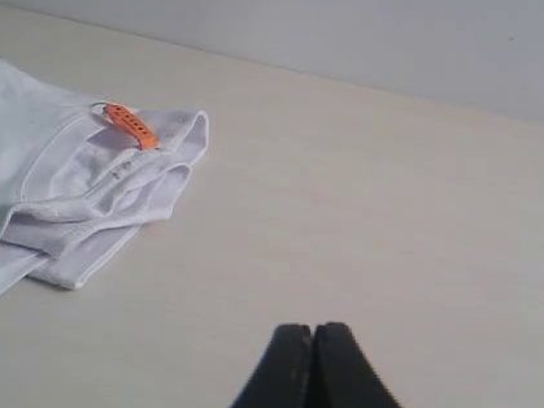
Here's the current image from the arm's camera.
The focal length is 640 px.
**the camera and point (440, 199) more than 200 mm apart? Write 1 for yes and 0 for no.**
1

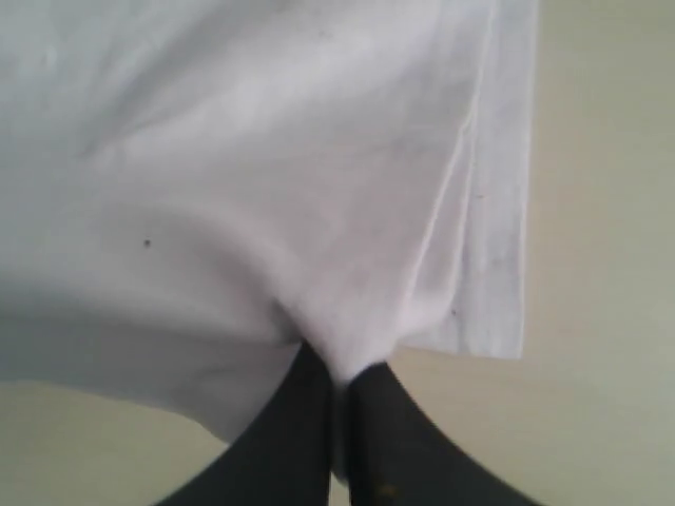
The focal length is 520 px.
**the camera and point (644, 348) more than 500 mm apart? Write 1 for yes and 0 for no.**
0

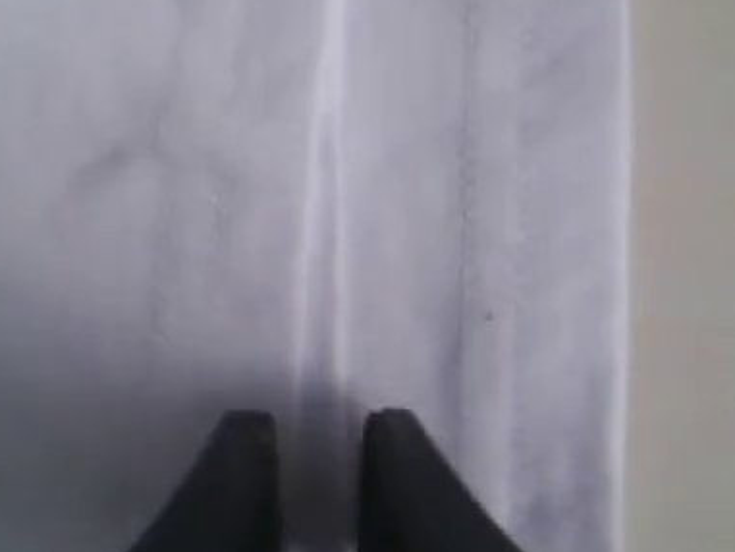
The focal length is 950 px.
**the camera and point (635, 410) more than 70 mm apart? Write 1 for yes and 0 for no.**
1

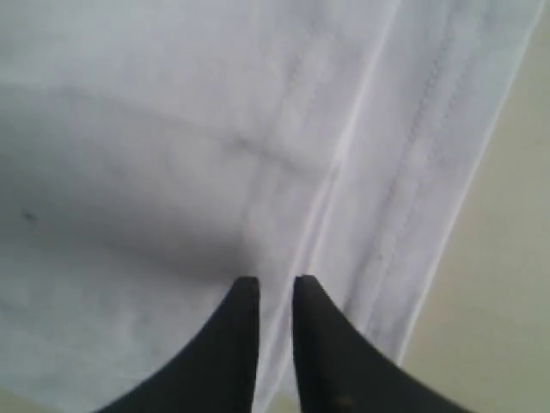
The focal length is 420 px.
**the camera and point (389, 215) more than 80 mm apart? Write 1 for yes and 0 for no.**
1

